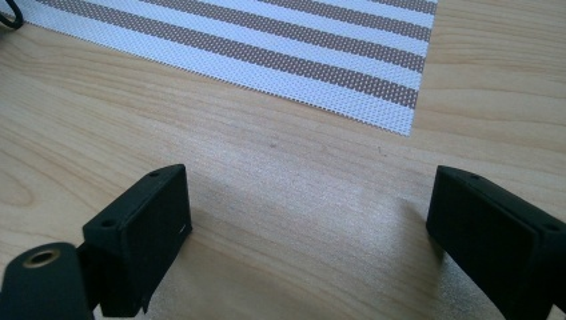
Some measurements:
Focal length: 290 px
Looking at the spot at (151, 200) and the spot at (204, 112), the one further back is the spot at (204, 112).
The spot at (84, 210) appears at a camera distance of 11 centimeters.
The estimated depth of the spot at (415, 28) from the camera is 15 centimeters.
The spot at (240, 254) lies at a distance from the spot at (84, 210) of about 6 centimeters.
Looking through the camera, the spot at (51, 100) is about 13 centimeters away.
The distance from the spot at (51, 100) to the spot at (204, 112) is 7 centimeters.
